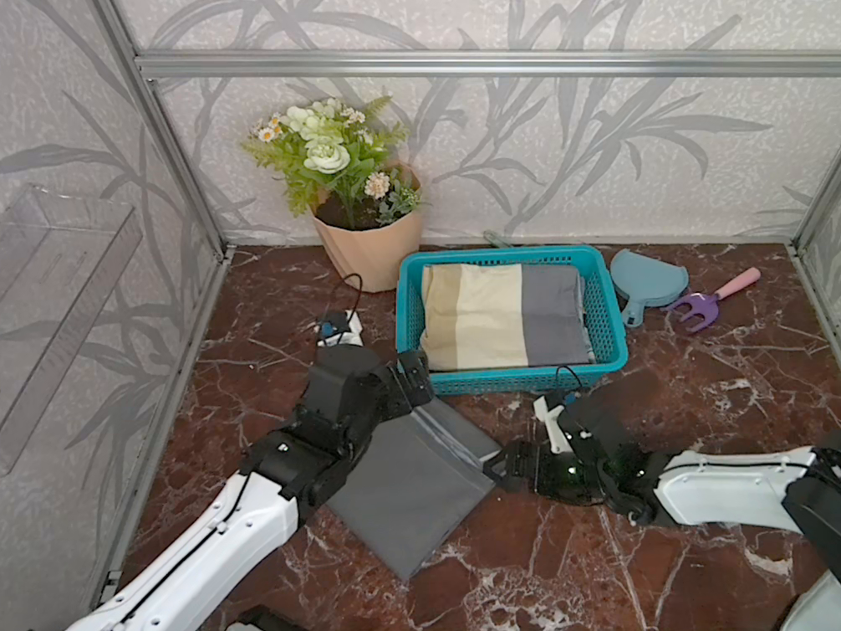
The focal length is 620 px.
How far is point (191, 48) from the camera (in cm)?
95.8
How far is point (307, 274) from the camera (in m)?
1.19
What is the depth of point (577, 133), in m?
1.10
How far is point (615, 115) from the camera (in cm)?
106.7
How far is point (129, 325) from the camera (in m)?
0.99
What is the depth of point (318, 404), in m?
0.60
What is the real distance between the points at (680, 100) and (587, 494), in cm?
67.5
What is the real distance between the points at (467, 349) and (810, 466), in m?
0.56
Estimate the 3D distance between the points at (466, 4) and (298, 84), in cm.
30.7
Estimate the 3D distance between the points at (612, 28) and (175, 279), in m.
0.88
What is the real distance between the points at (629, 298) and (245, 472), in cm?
76.2
